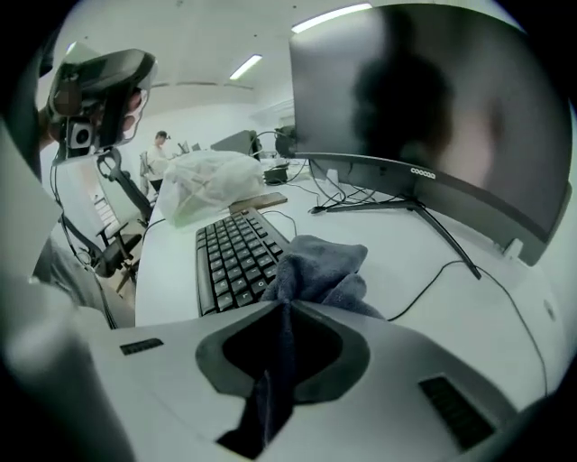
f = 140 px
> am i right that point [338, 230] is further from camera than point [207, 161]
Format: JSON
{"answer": false}
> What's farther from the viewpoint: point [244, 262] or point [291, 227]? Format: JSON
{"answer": "point [291, 227]"}
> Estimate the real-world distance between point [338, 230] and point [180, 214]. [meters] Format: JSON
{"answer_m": 0.365}
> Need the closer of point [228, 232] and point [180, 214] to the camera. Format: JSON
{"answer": "point [228, 232]"}
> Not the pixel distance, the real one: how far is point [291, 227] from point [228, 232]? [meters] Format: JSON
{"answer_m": 0.111}
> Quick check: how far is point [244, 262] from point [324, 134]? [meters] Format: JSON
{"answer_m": 0.312}
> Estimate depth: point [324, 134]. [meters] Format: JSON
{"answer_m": 0.268}
